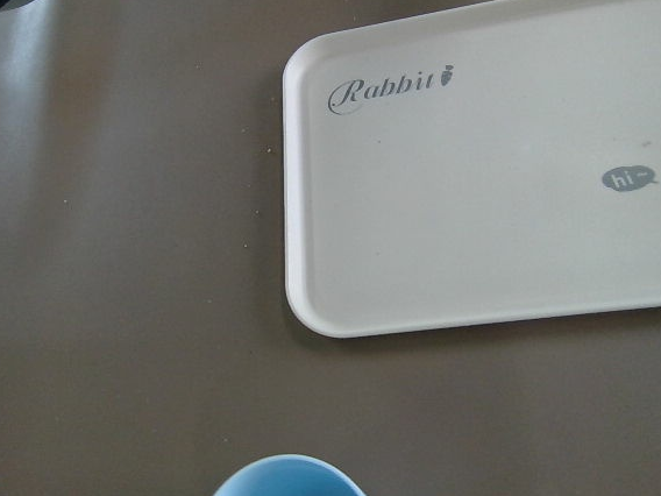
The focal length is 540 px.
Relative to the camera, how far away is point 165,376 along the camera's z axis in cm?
32.4

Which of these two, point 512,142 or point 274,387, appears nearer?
point 274,387

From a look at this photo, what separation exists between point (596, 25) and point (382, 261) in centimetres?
21.6

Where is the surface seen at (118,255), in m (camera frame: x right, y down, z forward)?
(-0.144, 0.005, 0.365)

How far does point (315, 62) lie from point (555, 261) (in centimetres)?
21.5

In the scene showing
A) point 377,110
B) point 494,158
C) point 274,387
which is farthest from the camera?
point 377,110

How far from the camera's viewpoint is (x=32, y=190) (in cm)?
40.2

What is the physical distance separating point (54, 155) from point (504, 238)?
335 mm

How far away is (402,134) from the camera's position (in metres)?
0.35

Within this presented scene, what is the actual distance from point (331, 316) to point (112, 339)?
14.2 cm

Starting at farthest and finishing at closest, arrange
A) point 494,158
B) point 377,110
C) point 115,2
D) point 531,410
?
1. point 115,2
2. point 377,110
3. point 494,158
4. point 531,410

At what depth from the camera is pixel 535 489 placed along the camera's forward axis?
0.26m

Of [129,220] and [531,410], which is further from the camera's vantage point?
[129,220]

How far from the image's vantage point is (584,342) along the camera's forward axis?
285mm

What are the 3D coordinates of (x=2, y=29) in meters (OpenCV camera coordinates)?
(-0.296, -0.197, 0.481)

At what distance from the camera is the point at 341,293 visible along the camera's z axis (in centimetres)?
32.2

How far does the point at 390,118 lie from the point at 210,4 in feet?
0.64

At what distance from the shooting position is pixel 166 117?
403mm

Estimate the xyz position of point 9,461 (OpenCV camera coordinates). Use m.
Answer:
(-0.194, 0.129, 0.323)

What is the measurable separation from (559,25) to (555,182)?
121mm

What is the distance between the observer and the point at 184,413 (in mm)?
313

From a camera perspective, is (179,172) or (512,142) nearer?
(512,142)

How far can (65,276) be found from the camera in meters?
0.37
